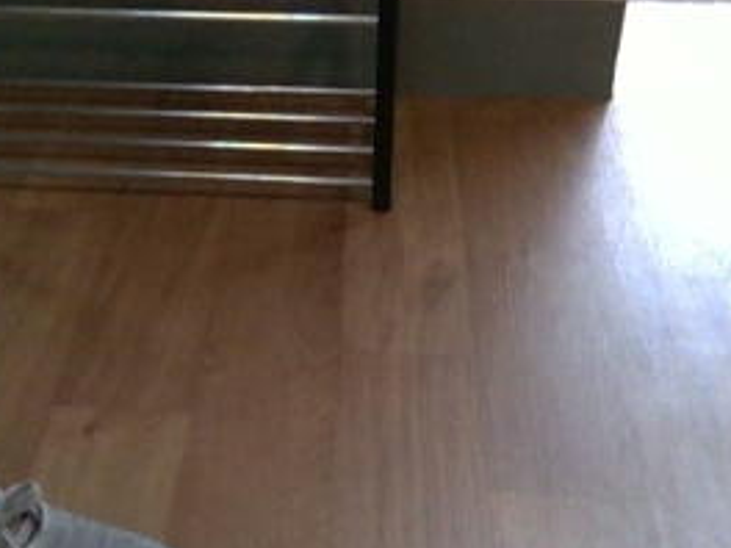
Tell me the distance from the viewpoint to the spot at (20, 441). ~79cm
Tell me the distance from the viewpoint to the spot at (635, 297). ~96cm
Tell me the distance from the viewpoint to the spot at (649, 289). ~97cm
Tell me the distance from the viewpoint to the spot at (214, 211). ~104cm
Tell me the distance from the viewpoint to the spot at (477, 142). ~118cm
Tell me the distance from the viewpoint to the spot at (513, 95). ~128cm
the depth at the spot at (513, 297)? ~95cm
